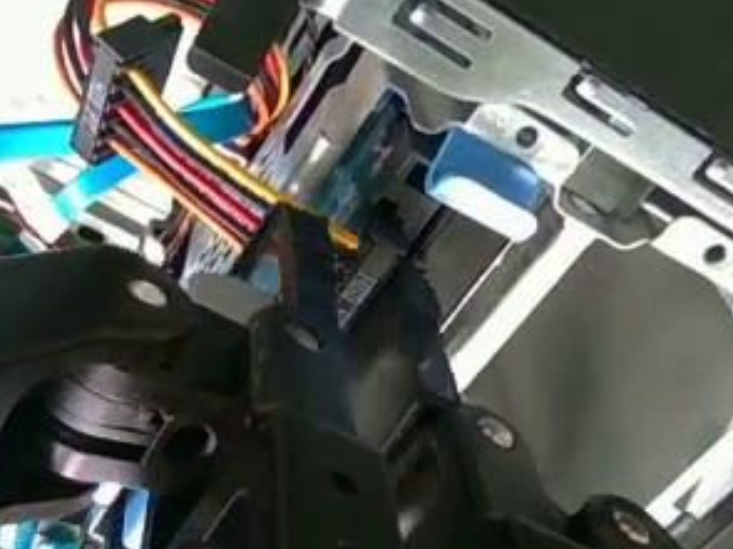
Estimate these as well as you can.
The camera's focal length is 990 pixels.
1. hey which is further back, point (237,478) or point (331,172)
point (331,172)
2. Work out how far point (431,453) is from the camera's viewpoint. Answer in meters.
0.121
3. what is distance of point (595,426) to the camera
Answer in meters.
0.233
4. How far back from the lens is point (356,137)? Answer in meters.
0.155
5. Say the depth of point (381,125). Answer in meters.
0.154
